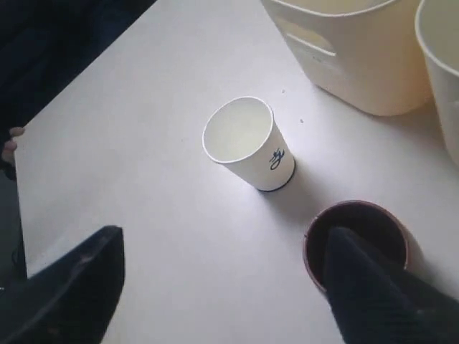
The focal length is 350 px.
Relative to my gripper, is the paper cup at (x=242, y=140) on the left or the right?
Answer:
right
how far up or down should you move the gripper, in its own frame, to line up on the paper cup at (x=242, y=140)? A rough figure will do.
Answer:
down 43 mm
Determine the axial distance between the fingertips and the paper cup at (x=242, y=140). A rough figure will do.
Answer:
approx. 259 mm
